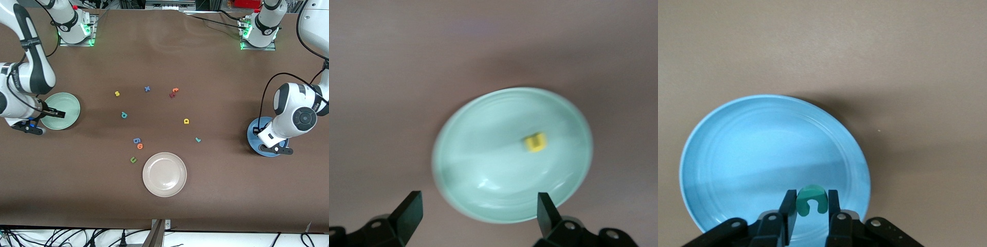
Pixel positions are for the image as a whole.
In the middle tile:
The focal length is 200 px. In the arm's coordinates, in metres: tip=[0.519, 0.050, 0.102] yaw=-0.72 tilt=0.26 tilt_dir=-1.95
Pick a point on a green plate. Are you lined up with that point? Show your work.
Green plate: pixel (478, 154)
Spot straight below the gripper: (478, 143)
Gap right in the image: about -0.001 m
Gap up in the image: about -0.016 m
Image right, in the arm's axes = (cos(yaw), sin(yaw)) = (cos(-0.72), sin(-0.72)) = (0.752, -0.659)
Image up, in the arm's axes = (-sin(yaw), cos(yaw)) = (0.659, 0.752)
Move = gap right * image right + gap up * image up = -0.001 * (0.752, -0.659) + (-0.016) * (0.659, 0.752) = (-0.011, -0.011) m
Target = tip + move = (0.519, 0.050) + (-0.011, -0.011) = (0.508, 0.039) m
Distance to move = sqrt((-0.011)^2 + (-0.011)^2) = 0.016 m
Lined up (within 0.02 m)? 0.016 < 0.02, so yes
